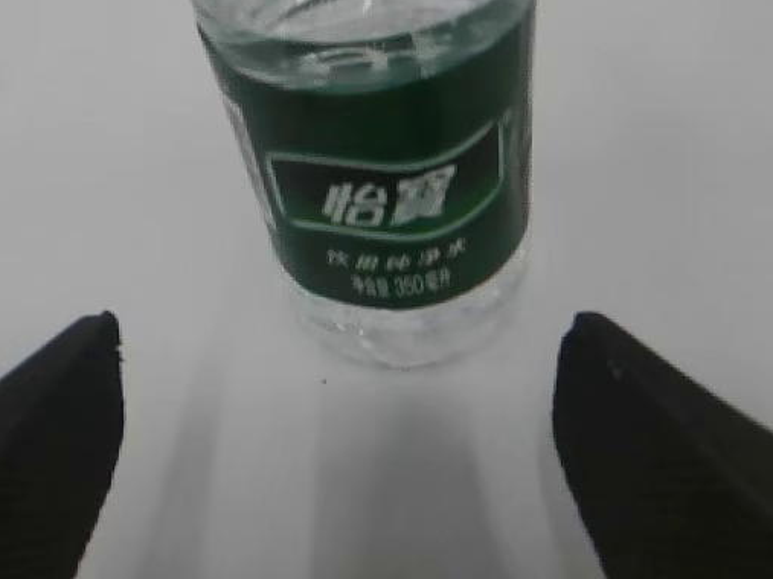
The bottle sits 4.1cm from the gripper's fingertips.
